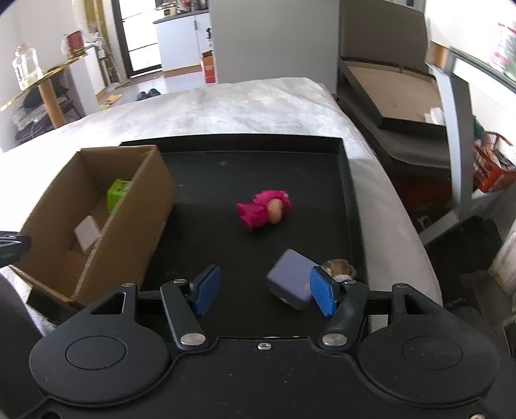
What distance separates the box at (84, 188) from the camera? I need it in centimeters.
The depth is 25.8 cm.
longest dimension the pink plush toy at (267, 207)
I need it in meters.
Around 0.054 m, longest side.
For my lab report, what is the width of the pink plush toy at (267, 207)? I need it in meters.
About 0.034 m.
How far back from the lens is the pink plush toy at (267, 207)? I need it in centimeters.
It's 24.8 cm away.
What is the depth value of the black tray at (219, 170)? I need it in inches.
Depth: 12.8 in.
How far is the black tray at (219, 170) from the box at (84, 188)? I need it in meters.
Around 0.194 m.
